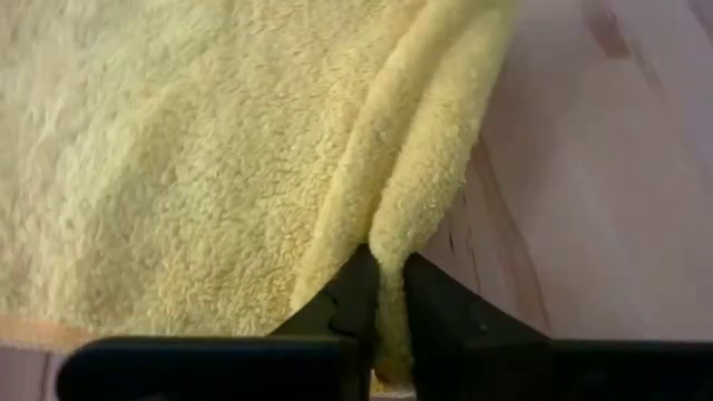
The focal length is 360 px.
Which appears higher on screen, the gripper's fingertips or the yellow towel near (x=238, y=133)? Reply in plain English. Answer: In the picture, the yellow towel near (x=238, y=133) appears higher than the gripper's fingertips.
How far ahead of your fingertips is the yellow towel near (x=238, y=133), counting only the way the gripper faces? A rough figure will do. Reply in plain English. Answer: Measured along the approach axis, the fingertips are short of the yellow towel by 13 millimetres.
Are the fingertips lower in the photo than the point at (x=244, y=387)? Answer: No.
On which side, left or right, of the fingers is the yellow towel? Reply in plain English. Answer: From the hand's current position, the yellow towel is to the left.
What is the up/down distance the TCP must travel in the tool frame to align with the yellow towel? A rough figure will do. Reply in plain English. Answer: In the wrist view, the vertical jog that puts the tool tip in line with the yellow towel is 38 millimetres up.
